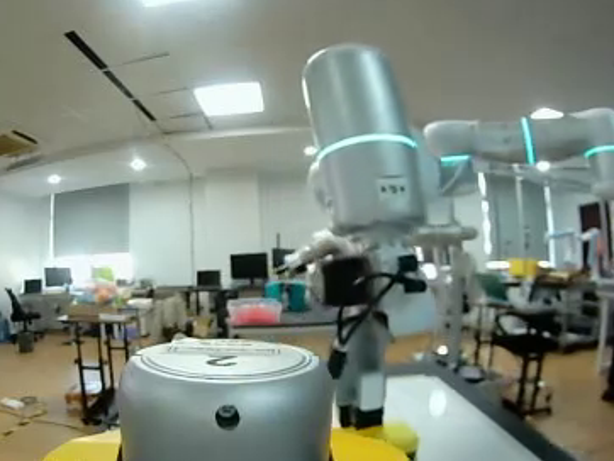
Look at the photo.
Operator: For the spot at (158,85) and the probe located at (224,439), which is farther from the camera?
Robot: The spot at (158,85).
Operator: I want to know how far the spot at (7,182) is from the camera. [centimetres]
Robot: About 381.9 centimetres.
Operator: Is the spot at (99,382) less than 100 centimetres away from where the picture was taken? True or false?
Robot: False.
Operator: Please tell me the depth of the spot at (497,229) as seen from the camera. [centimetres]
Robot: About 433.9 centimetres.
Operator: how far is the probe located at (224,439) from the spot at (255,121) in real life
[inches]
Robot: About 162.1 inches.
